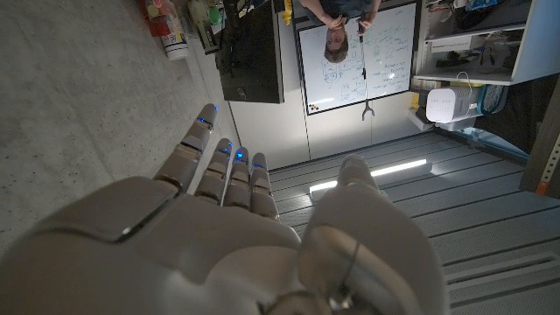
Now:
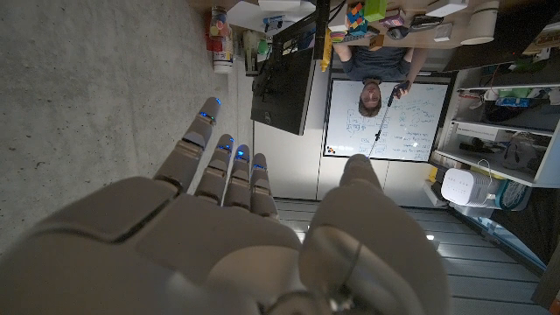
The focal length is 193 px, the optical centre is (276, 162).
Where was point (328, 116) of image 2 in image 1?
[303, 73]
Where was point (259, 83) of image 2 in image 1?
[222, 59]
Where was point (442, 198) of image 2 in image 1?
[427, 121]
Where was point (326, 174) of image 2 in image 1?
[314, 132]
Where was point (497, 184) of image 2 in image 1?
[477, 92]
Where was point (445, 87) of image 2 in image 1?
[414, 5]
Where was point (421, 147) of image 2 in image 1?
[400, 77]
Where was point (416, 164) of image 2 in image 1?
[398, 96]
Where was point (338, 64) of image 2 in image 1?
[300, 11]
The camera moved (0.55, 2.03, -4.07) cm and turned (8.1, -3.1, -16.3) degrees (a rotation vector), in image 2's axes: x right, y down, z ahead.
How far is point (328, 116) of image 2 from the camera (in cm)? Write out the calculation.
In image 1: (303, 73)
Lens distortion: small, but non-square pixels can throw off triangulation
Estimated depth ≈ 205.3 cm
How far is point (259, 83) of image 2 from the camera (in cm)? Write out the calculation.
In image 1: (222, 59)
Lens distortion: small, but non-square pixels can throw off triangulation
Estimated depth ≈ 122.6 cm
